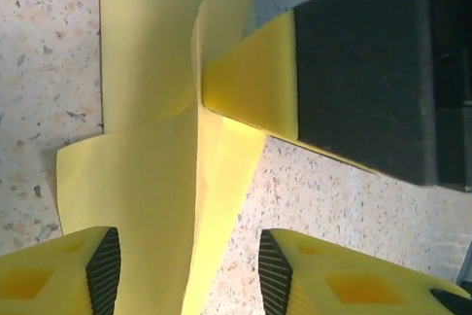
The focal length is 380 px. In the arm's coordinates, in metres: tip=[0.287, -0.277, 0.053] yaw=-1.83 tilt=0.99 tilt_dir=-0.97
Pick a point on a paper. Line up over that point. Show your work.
Paper: pixel (146, 39)
Spot straight below the gripper: (98, 231)
Offset right in the image ≈ 0.016 m
Offset up in the image ≈ 0.069 m
Image right, in the arm's axes = (cos(yaw), sin(yaw)) = (cos(-1.83), sin(-1.83)) = (-0.256, -0.967)
Image up, in the arm's axes = (-sin(yaw), cos(yaw)) = (0.967, -0.256)
Move = offset right * image right + offset up * image up = 0.016 * (-0.256, -0.967) + 0.069 * (0.967, -0.256) = (0.063, -0.033) m
Goal = tip + move = (0.287, -0.277) + (0.063, -0.033) = (0.350, -0.310) m
Length of the move = sqrt(0.063^2 + (-0.033)^2) = 0.071 m
Already lined up (within 0.02 m)? 0.071 >= 0.02, so no
